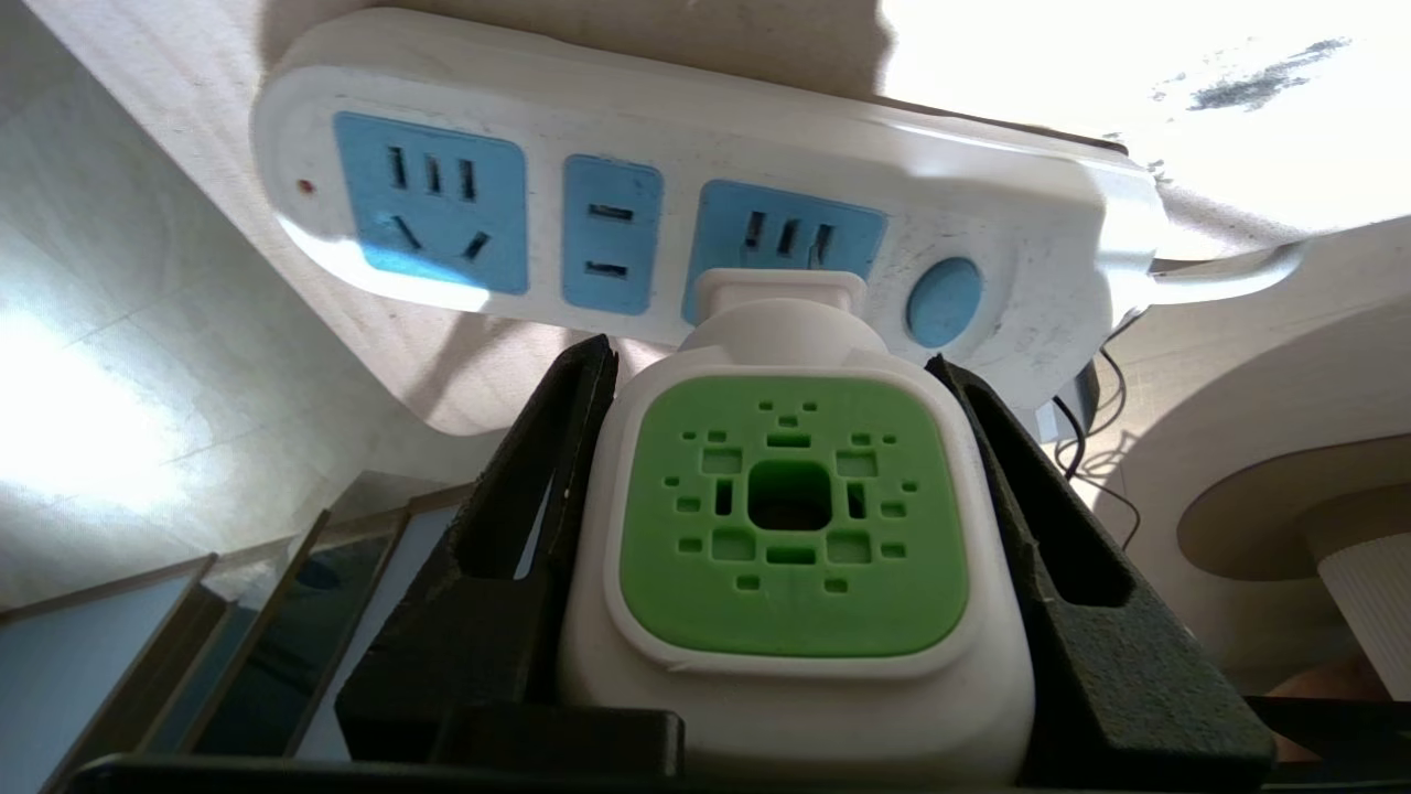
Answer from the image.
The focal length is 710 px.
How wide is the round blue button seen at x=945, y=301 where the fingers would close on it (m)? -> 0.020 m or so.
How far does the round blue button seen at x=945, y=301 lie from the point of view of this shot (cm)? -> Close to 15.1 cm.
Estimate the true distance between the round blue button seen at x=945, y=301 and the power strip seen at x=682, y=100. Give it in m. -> 0.068 m
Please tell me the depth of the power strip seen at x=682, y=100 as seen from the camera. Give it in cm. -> The camera is 13.7 cm from the power strip seen at x=682, y=100.
